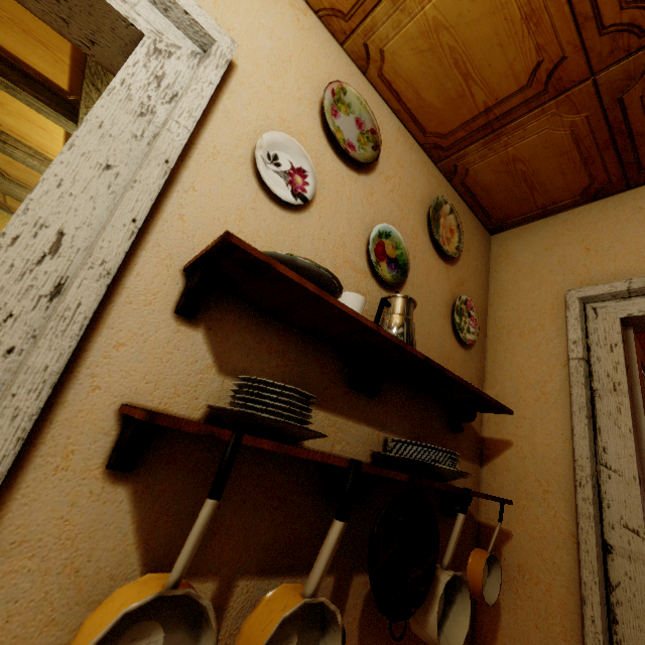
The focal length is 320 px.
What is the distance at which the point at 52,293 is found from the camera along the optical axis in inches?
28.0

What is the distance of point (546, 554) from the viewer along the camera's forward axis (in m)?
1.49

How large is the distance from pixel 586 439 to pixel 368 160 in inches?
65.2

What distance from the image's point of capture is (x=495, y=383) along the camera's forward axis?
1.97m

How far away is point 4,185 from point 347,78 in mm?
3714

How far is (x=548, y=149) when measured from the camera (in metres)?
1.76

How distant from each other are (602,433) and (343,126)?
186 cm

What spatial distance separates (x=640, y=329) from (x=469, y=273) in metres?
0.90

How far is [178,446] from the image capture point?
839 mm

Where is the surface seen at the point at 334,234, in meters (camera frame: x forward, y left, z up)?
(1.33, -0.05, 0.36)

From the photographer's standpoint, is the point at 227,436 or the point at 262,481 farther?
the point at 262,481

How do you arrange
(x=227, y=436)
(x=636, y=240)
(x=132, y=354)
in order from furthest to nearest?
(x=636, y=240) → (x=132, y=354) → (x=227, y=436)

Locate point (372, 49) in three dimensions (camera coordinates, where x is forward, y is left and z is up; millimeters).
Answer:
(1524, -236, 1289)

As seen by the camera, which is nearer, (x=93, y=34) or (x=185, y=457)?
(x=185, y=457)

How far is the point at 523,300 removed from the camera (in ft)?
6.73

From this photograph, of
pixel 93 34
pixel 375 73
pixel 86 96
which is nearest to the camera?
pixel 93 34

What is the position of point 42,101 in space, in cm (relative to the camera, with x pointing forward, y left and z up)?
(212, 184, 145)

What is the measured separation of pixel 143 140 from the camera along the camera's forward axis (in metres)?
0.88

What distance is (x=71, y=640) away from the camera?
659 mm

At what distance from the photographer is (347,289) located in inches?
52.5

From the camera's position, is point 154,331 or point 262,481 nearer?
point 154,331

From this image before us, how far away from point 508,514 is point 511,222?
1.85 m

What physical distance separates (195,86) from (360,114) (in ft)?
2.80
